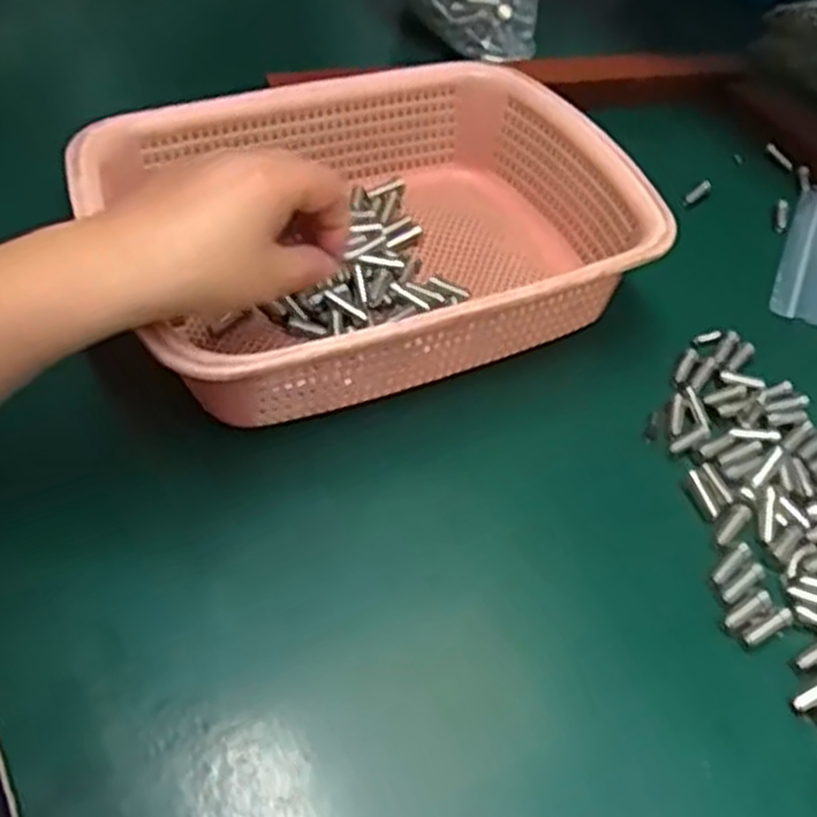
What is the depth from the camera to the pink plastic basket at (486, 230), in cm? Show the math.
Edge pixels: (139, 333), (674, 237)
True size across the line of sight ≈ 31.7 cm
Size in the image = √((674 - 139)² + (333 - 237)²) = 544 px
Focal length ≈ 900 px
Depth = focal length × true size / size in the image = 900 × 31.7 / 544 = 52.4 cm
